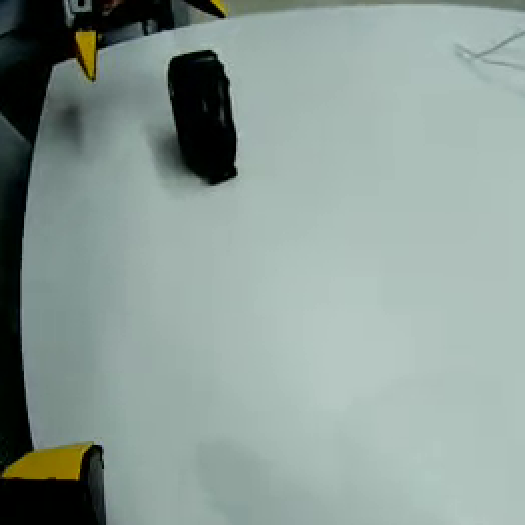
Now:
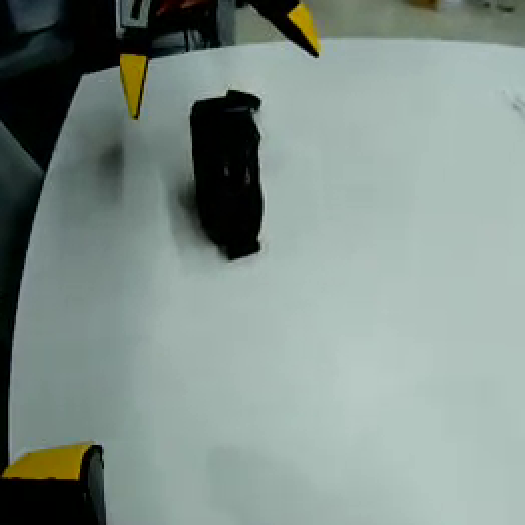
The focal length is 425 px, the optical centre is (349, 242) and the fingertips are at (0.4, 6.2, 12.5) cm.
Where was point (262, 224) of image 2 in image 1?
[237, 156]
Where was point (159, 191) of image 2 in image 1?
[142, 140]
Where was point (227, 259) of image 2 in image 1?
[208, 185]
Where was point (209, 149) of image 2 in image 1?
[186, 95]
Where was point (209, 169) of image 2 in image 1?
[188, 111]
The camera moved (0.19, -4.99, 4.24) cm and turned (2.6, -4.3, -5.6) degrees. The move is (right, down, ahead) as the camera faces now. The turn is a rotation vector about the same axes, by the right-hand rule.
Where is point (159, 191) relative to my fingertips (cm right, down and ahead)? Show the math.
Same point in image 1: (142, 140)
Lens distortion: too large to triangulate
Depth by eye: about 31.1 cm
Right of the camera: about -15.1 cm
Down from the camera: about -4.1 cm
Offset = (right, down, depth) - fingertips = (-15.1, -4.1, 31.1) - (0.4, 6.2, 12.5) = (-15.5, -10.3, 18.6) cm
Is that point where the fingertips would close? no
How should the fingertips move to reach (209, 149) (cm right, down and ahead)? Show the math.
Same point in image 1: (186, 95)
Lens distortion: too large to triangulate
Depth by eye: about 27.2 cm
Right of the camera: about -9.5 cm
Down from the camera: about -6.3 cm
Offset = (right, down, depth) - fingertips = (-9.5, -6.3, 27.2) - (0.4, 6.2, 12.5) = (-9.9, -12.5, 14.7) cm
Is that point where the fingertips would close? no
